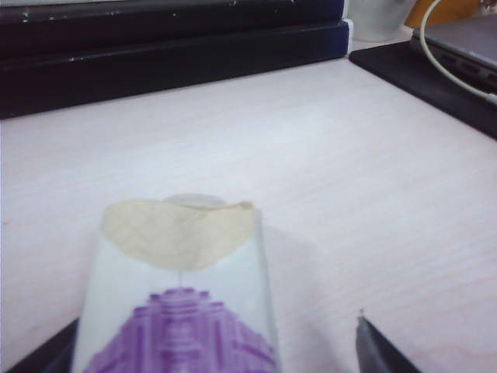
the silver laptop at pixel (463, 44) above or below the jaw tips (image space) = Above
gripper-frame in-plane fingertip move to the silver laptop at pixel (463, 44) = Right 16.8 centimeters, up 4.3 centimeters
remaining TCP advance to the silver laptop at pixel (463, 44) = 22.9 centimeters
